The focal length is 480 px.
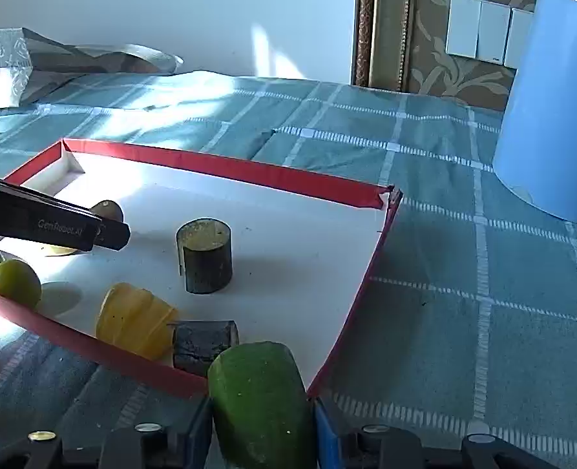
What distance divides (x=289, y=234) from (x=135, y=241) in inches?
4.44

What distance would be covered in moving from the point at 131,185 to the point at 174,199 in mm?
52

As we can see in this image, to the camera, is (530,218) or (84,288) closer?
(84,288)

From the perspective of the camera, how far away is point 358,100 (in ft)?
1.986

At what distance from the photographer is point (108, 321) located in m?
0.249

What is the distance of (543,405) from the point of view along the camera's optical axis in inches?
9.32

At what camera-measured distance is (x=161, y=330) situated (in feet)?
0.838

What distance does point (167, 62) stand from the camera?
2.191 feet

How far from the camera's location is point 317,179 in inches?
14.09

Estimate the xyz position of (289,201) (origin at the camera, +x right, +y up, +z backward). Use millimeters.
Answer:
(1, 25, -370)

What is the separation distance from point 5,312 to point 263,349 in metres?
0.217

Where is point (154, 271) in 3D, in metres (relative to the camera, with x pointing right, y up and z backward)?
(-0.091, -0.024, -0.318)

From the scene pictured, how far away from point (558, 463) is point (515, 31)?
1.929 feet

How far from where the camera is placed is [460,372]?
257mm

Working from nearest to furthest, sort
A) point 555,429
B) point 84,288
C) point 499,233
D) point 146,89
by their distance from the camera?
point 555,429 → point 84,288 → point 499,233 → point 146,89

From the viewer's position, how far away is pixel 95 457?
0.080 meters

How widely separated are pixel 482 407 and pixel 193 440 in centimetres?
19.7

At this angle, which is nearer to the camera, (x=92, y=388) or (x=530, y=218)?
(x=92, y=388)

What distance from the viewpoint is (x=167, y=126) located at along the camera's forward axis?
0.526 meters

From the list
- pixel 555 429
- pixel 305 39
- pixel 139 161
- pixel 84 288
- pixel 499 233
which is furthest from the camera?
pixel 305 39

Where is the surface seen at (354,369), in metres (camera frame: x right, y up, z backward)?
(0.037, -0.074, -0.259)

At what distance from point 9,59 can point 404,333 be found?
0.630 metres

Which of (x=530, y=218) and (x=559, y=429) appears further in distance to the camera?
(x=530, y=218)
